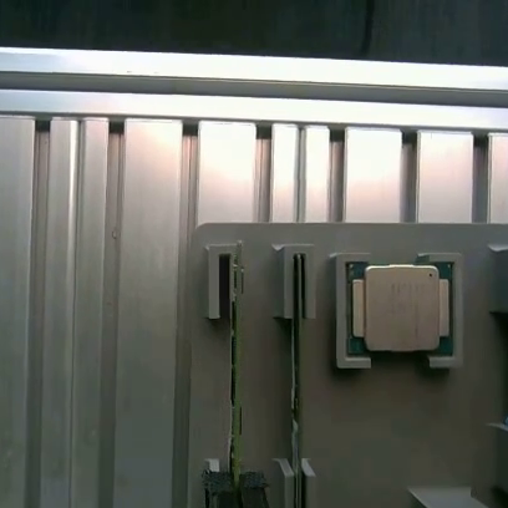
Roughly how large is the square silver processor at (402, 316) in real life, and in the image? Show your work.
Actual span ~ 4.3 cm
Opposite edges: (402, 265), (402, 351)
Apparent span = 351 - 265 = 86 px
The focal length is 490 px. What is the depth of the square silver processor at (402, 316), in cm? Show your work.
Distance from the camera = focal length * actual span / apparent span = 490 * 4.3 / 86 = 24.5 cm
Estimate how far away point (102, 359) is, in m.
0.264
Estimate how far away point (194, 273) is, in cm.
26.0
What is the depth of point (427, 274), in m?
0.244
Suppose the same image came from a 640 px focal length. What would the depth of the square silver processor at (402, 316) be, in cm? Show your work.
Distance from the camera = focal length * actual span / apparent span = 640 * 4.3 / 86 = 32.0 cm
